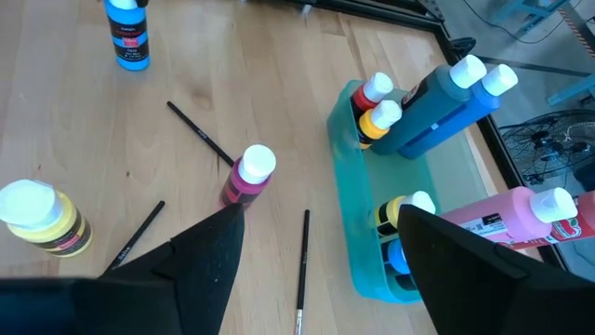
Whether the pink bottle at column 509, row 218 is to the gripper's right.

Yep.

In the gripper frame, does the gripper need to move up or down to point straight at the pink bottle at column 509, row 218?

down

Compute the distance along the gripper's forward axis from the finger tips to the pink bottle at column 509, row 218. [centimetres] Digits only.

15.0

